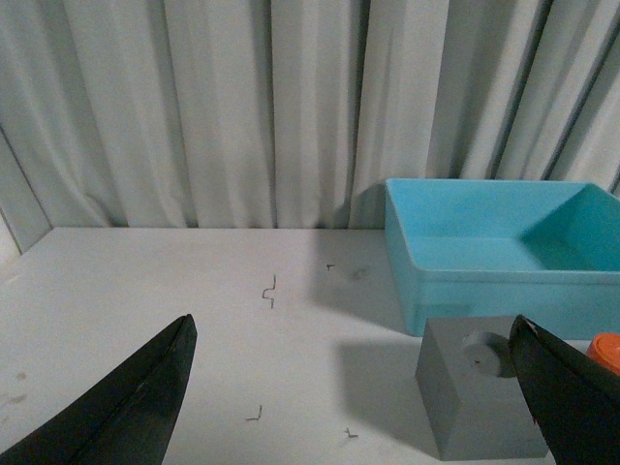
Query: Calculate the distance from the spot at (509,245) to the spot at (263,418). (Unit: inches)
Result: 18
Query: What's the z-distance of the spot at (334,336) from the camera (inches)?
Result: 18
Query: Give the depth of the spot at (310,262) relative to the camera. (Unit: inches)
Result: 23
Query: Where along the depth axis is the spot at (263,418), counting from the camera (inches)?
Result: 14
Query: What's the camera's distance to the spot at (509,245) (inches)?
Result: 24
